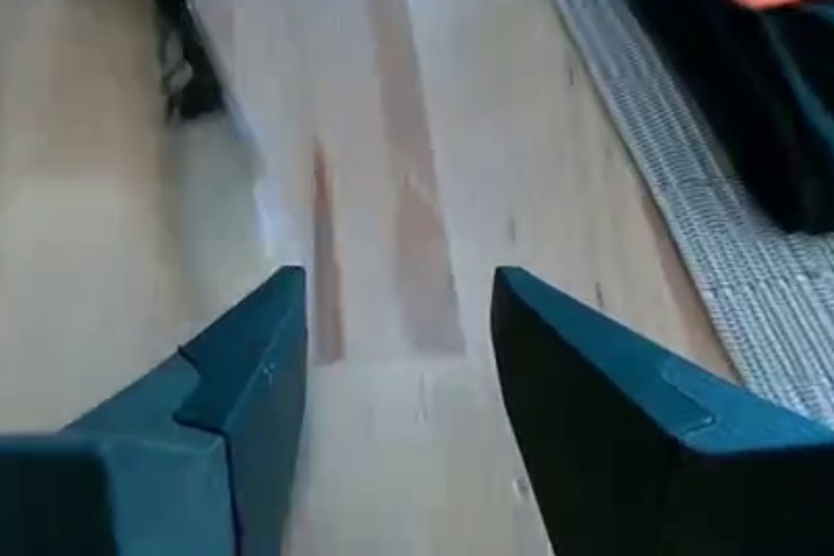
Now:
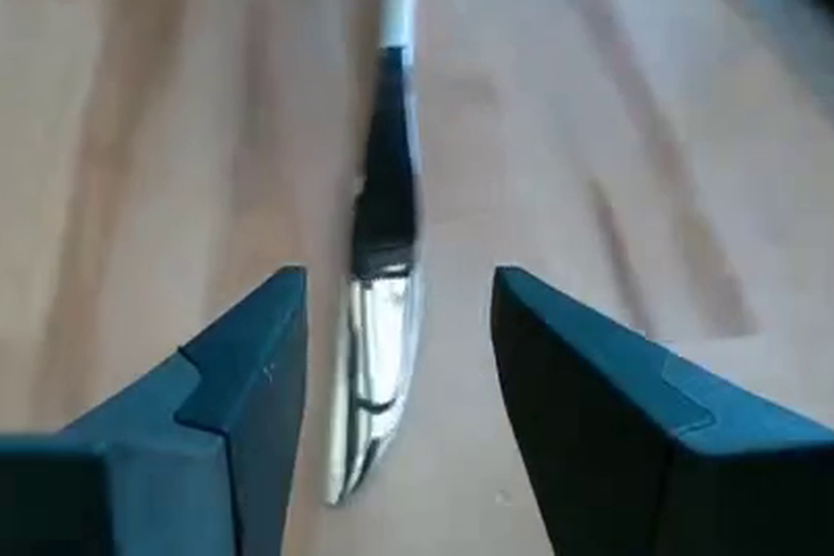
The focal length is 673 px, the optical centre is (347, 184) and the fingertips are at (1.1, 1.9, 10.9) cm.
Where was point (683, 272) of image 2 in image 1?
[394, 259]
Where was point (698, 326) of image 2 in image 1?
[401, 334]
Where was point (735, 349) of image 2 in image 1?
[442, 372]
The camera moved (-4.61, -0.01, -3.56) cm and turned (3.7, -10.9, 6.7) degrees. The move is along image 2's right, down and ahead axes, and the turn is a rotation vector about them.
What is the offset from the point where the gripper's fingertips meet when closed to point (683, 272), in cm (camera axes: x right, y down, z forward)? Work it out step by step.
Same point in image 1: (394, 259)
Lens distortion: small
Corrected for the turn = (394, 259) rotated by (-3.7, 10.9, -6.7) degrees = (538, 293)
Parallax in x = 538 - 683 = -145 px
Pixels from centre = 538 - 347 = 191 px
Depth = (focal length · move right - pixels from centre · move ahead) / parallax = (673 · (-4.61) - 191 · (-3.56)) / (-145) = (-3102.53 - (-679.96)) / (-145) = -2422.57 / (-145) = 16.7 cm
Right of the camera = (x - centre x) · depth / focal length = (683 - 347) · 16.7 / 673 = 8.3 cm
Down from the camera = (y - centre y) · depth / focal length = (272 - 184) · 16.7 / 673 = 2.2 cm
Offset = (right, down, depth) - fingertips = (8.3, 2.2, 16.7) - (1.1, 1.9, 10.9) = (7.2, 0.3, 5.8) cm
Would closing now pinch that exact spot? no
